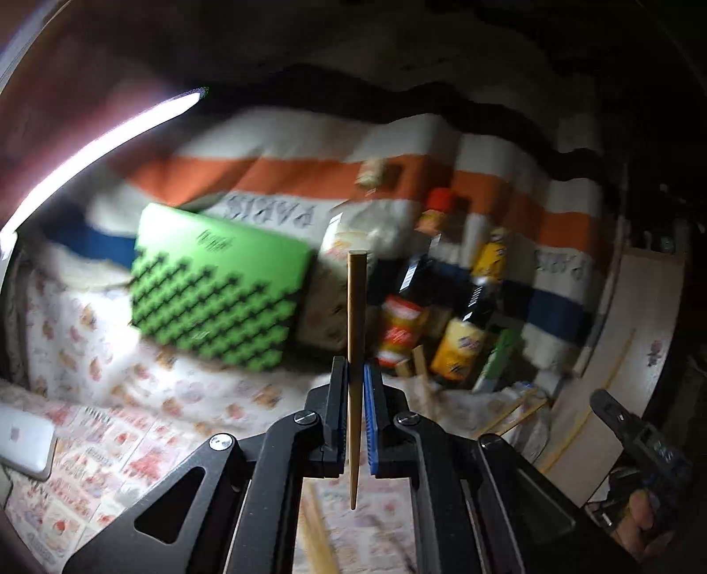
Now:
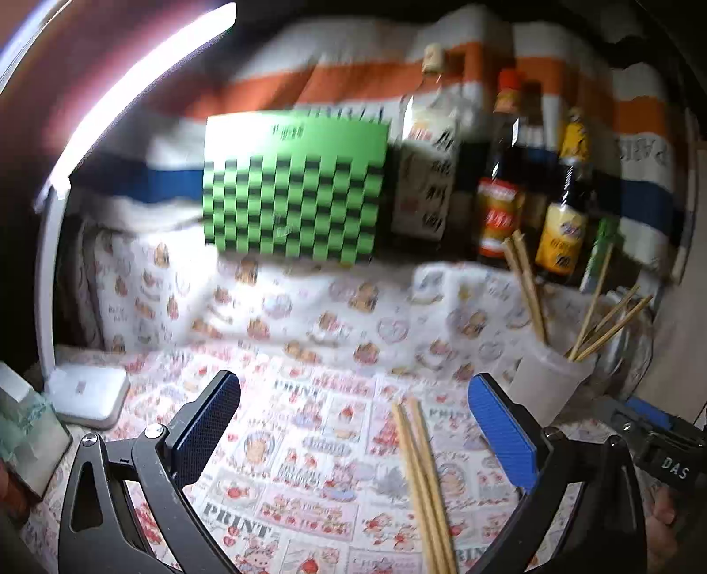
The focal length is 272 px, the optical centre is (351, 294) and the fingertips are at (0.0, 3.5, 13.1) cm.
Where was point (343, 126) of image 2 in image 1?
[267, 248]
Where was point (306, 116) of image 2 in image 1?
[237, 222]
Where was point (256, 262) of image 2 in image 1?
[174, 351]
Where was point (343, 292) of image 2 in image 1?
[250, 389]
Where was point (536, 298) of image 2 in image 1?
[429, 398]
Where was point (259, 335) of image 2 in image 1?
[173, 412]
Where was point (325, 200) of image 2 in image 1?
[240, 316]
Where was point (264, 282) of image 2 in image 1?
[180, 369]
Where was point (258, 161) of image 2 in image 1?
[185, 264]
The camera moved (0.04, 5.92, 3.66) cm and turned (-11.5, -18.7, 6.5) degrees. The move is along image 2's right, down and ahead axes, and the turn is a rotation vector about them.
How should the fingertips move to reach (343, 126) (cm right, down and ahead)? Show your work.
In image 1: (267, 248)
Lens distortion: too large to triangulate
Estimated depth ≈ 19.6 cm
Right of the camera ≈ -0.7 cm
Down from the camera ≈ -14.2 cm
From the fingertips = (right, down, depth) - fingertips = (-0.7, -14.2, 19.6) - (0.0, 3.5, 13.1) = (-0.7, -17.7, 6.5) cm
Would the fingertips close on that exact spot? no
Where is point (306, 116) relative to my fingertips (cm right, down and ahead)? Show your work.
In image 1: (237, 222)
Lens distortion: too large to triangulate
Estimated depth ≈ 19.3 cm
Right of the camera ≈ -3.8 cm
Down from the camera ≈ -15.2 cm
From the fingertips = (right, down, depth) - fingertips = (-3.8, -15.2, 19.3) - (0.0, 3.5, 13.1) = (-3.8, -18.7, 6.2) cm
Would the fingertips close on that exact spot? no
